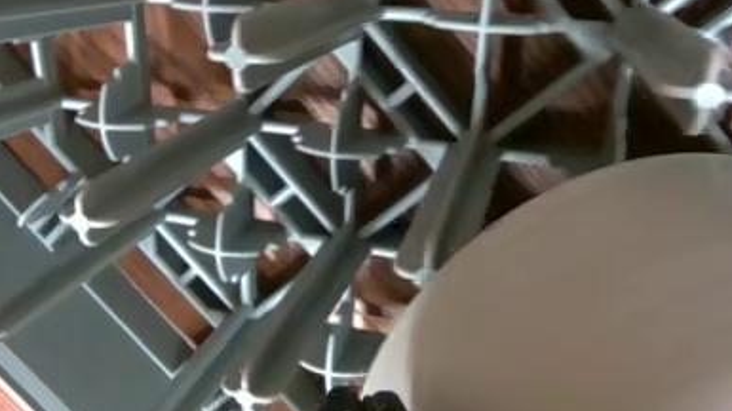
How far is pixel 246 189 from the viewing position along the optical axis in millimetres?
207

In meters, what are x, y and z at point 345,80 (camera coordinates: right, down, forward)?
(-0.006, -0.039, 0.191)

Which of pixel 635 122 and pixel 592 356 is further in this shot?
pixel 635 122

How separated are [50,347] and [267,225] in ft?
0.294

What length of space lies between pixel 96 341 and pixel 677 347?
0.683 ft

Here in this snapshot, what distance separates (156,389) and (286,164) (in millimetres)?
109

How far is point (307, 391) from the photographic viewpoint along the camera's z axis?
0.778 feet

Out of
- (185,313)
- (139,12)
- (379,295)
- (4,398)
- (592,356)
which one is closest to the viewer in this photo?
(592,356)

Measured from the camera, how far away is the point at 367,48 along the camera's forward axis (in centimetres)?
18.4

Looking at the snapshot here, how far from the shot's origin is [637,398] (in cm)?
8.6

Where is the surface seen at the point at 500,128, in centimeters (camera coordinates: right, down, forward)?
(4.0, -2.3, 18.3)

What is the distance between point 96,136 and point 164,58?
4.5cm

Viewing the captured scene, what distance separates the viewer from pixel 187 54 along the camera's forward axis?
206mm

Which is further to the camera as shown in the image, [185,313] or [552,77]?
[185,313]

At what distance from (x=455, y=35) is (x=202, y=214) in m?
0.106

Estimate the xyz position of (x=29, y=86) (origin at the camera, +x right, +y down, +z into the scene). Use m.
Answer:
(-0.115, -0.041, 0.210)

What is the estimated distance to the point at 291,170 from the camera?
0.201m

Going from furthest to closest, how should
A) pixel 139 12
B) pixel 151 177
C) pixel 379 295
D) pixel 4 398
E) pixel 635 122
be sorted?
pixel 4 398
pixel 379 295
pixel 139 12
pixel 635 122
pixel 151 177

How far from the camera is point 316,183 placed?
0.203 m

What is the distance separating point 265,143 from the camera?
0.198m

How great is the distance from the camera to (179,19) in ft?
0.661

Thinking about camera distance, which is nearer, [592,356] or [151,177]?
[592,356]
